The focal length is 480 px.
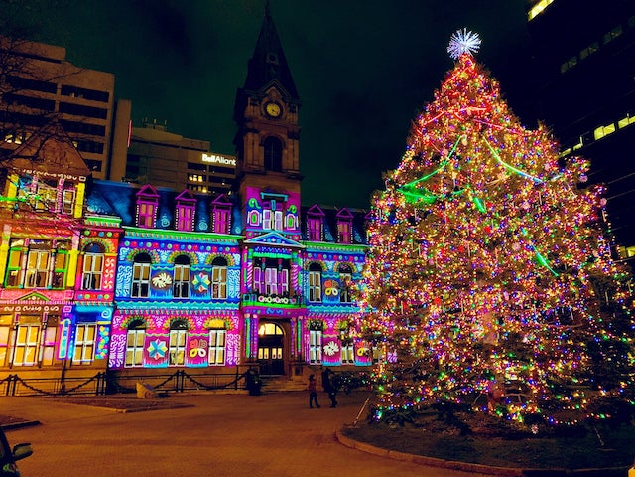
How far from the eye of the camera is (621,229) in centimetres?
3797

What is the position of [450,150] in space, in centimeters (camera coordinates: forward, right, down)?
(1505, 421, -277)

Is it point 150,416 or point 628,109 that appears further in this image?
point 628,109

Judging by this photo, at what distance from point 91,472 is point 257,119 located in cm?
3118

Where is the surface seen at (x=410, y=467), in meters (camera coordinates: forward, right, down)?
(9.62, 1.87, 4.61)

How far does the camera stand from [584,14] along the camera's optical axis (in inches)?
1753

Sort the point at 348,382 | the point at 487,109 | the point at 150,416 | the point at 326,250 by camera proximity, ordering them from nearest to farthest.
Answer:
the point at 487,109 → the point at 150,416 → the point at 348,382 → the point at 326,250

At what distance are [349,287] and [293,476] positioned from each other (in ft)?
27.5

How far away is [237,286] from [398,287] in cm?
2108

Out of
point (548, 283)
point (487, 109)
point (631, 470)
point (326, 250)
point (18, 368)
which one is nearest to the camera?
point (631, 470)

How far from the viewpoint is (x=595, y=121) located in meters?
42.1

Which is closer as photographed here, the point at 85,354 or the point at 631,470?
the point at 631,470

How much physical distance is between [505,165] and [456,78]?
12.6 feet

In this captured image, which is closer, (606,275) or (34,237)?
(606,275)

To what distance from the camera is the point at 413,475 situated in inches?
352

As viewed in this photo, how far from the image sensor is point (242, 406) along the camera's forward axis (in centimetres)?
2153

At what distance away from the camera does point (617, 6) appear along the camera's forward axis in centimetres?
4078

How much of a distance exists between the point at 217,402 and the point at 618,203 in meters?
34.5

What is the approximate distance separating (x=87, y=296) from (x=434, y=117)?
23.9m

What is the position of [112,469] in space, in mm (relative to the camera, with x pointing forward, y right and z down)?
(9320, -3999, 4503)

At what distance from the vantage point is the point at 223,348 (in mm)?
32500

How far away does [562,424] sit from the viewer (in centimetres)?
1214

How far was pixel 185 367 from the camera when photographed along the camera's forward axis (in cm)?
3123
